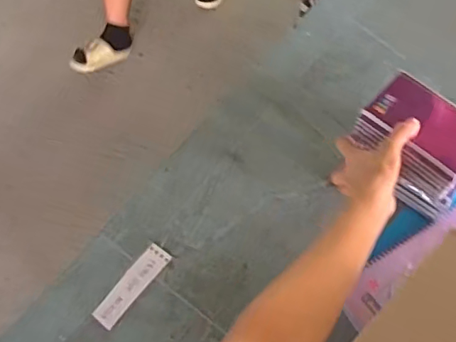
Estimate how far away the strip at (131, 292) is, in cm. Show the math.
Edges: (164, 249), (98, 324)
Real size ≈ 12.3 cm
Apparent size = √((164 − 98)² + (324 − 249)²) = 100 px
Focal length ≈ 510 px
Distance = focal length × real size / apparent size = 510 × 12.3 / 100 = 62.7 cm
